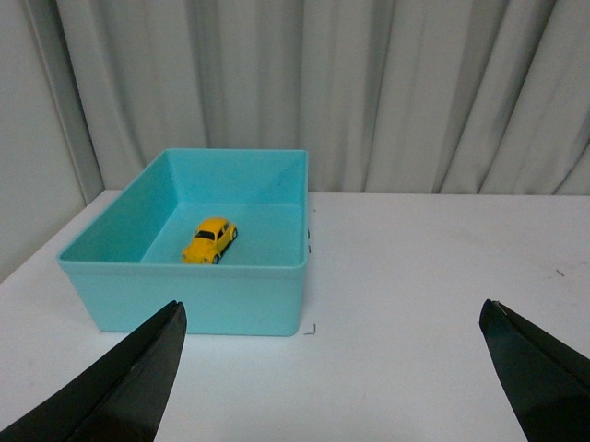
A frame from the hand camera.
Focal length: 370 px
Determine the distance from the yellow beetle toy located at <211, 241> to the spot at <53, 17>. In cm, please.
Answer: 41.3 cm.
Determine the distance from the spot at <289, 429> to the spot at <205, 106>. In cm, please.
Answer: 48.7 cm.
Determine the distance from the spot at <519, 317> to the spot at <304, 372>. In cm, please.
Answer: 32.2 cm.
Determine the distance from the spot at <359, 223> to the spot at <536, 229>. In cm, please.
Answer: 30.9 cm.
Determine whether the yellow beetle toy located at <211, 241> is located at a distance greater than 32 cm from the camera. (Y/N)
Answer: Y.
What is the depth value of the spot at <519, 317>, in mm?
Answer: 90 mm.
